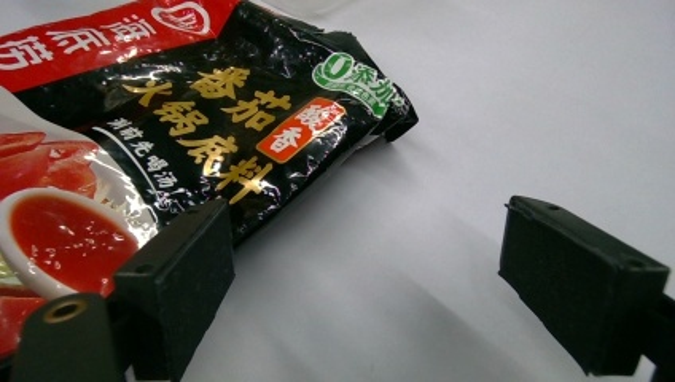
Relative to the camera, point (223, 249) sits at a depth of three inches.
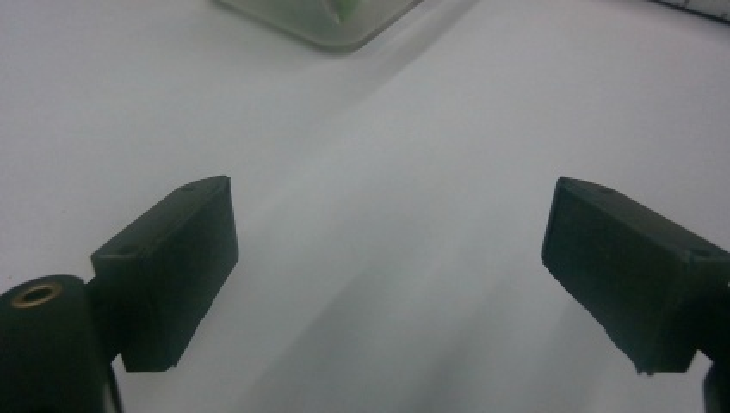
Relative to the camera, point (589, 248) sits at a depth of three inches.
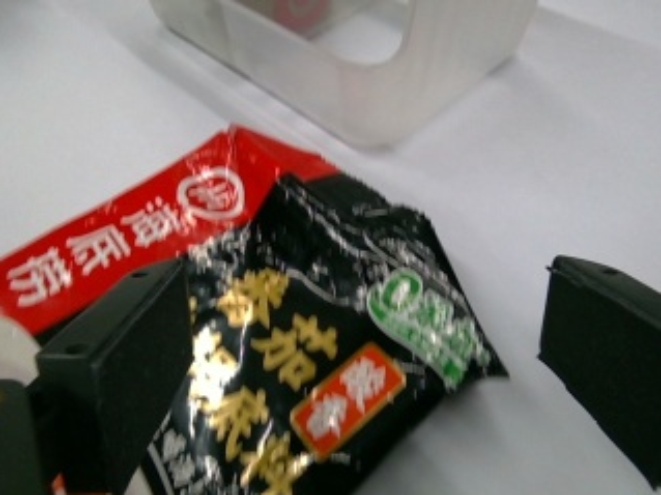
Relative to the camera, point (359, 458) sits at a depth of five inches.
